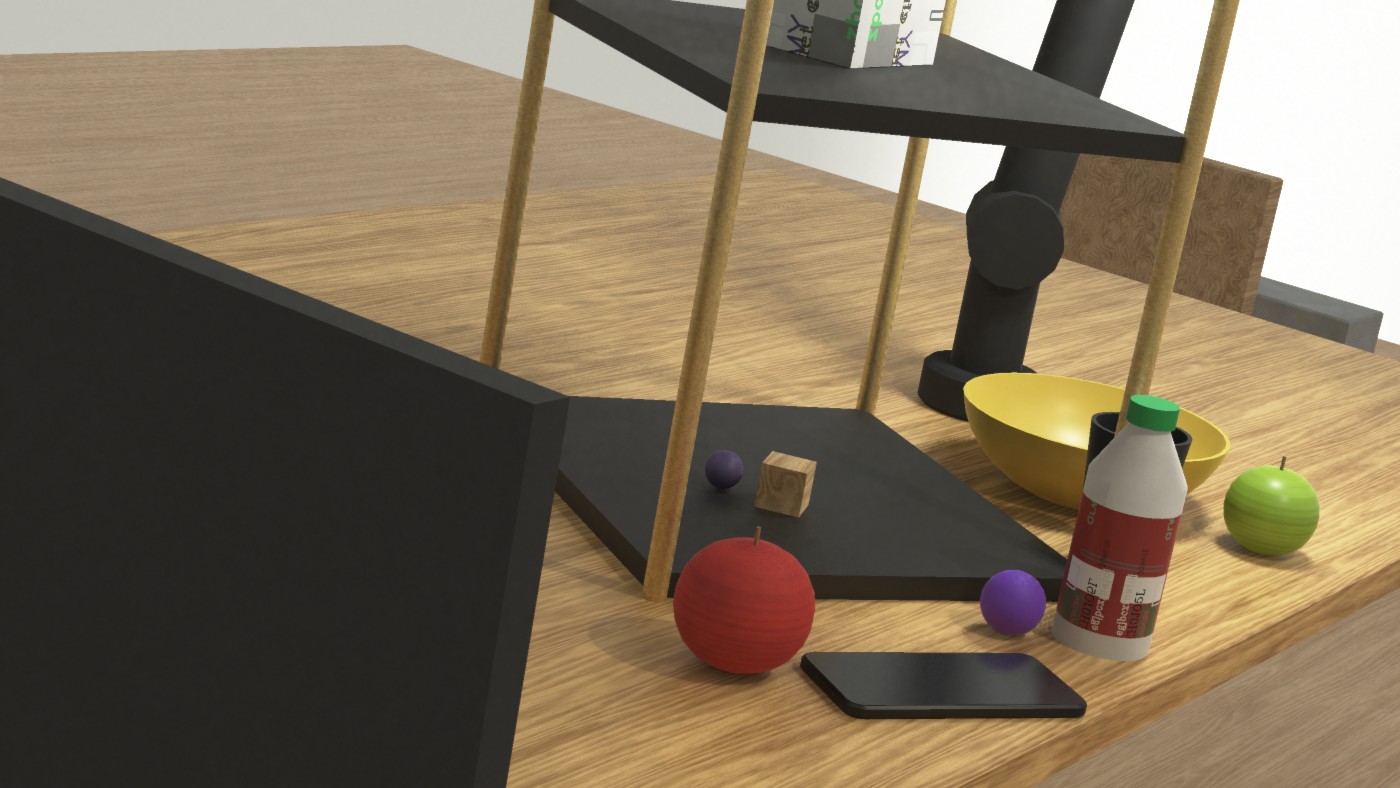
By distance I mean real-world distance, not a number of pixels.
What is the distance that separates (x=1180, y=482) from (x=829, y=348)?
64.9 centimetres

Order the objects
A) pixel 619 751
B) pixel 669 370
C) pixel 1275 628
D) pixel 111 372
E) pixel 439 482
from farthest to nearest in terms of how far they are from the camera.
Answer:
pixel 669 370 → pixel 1275 628 → pixel 619 751 → pixel 111 372 → pixel 439 482

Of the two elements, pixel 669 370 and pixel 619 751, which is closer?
pixel 619 751

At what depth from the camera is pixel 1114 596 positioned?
1492 millimetres

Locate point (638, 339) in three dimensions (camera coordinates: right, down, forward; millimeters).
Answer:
(-50, -44, 2026)

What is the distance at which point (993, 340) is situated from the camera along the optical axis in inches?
77.02

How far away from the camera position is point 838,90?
1.453m

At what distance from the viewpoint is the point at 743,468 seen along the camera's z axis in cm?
169.0

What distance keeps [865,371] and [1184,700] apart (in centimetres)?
43.4

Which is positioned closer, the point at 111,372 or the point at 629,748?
the point at 111,372

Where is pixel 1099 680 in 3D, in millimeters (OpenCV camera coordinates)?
(235, 169, 1467)

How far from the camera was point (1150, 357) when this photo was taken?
1.545 meters

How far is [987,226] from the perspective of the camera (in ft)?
6.300

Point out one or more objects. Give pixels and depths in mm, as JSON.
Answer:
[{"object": "bottle", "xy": [1124, 538], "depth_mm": 1482}, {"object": "phone", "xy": [941, 685], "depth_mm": 1395}]

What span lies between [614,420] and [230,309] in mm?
803

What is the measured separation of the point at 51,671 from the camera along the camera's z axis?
3.420 feet

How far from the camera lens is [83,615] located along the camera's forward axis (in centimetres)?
102.6

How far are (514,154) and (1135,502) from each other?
50.2 cm
